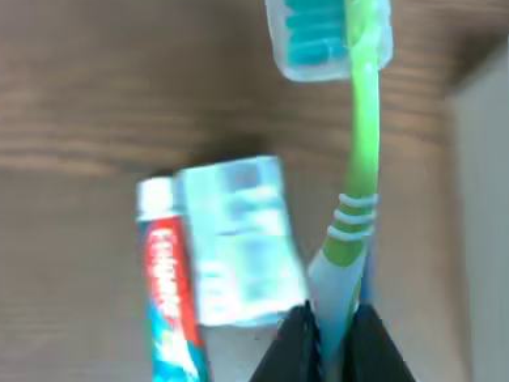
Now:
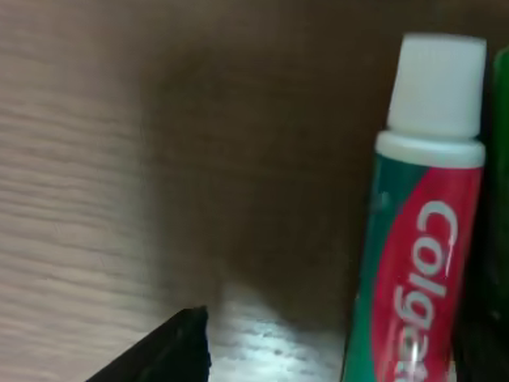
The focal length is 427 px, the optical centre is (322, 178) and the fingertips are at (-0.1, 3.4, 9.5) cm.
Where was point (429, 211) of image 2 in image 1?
[158, 232]
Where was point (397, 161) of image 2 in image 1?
[142, 221]
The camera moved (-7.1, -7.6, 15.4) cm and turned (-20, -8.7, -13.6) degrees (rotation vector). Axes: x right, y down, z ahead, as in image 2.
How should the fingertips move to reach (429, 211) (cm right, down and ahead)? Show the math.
In image 1: (158, 232)
Lens distortion: small
Corrected for the turn = (158, 232) rotated by (20, 8.7, 13.6) degrees = (235, 51)
Shift in x = 235 - 429 = -194 px
Pixels from centre = 235 - 322 = -87 px
Depth = (focal length * move right - pixels from centre * move ahead) / shift = (427 * (-7.1) - (-87) * 15.4) / (-194) = (-3031.7 - (-1339.8)) / (-194) = -1691.9 / (-194) = 8.7 cm
Right of the camera = (x - centre x) * depth / focal length = (429 - 322) * 8.7 / 427 = 2.2 cm
Down from the camera = (y - centre y) * depth / focal length = (211 - 178) * 8.7 / 427 = 0.7 cm
From the fingertips = (right, down, depth) - fingertips = (2.2, 0.7, 8.7) - (-0.1, 3.4, 9.5) = (2.3, -2.7, -0.8) cm
Would the fingertips close on that exact spot? no
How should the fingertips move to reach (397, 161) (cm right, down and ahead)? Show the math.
In image 1: (142, 221)
Lens distortion: small
Corrected for the turn = (142, 221) rotated by (20, 8.7, 13.6) degrees = (221, 36)
Shift in x = 221 - 397 = -176 px
Pixels from centre = 221 - 322 = -101 px
Depth = (focal length * move right - pixels from centre * move ahead) / shift = (427 * (-7.1) - (-101) * 15.4) / (-176) = (-3031.7 - (-1555.4)) / (-176) = -1476.3 / (-176) = 8.4 cm
Right of the camera = (x - centre x) * depth / focal length = (397 - 322) * 8.4 / 427 = 1.5 cm
Down from the camera = (y - centre y) * depth / focal length = (161 - 178) * 8.4 / 427 = -0.3 cm
From the fingertips = (right, down, depth) - fingertips = (1.5, -0.3, 8.4) - (-0.1, 3.4, 9.5) = (1.6, -3.7, -1.1) cm
Would the fingertips close on that exact spot? no
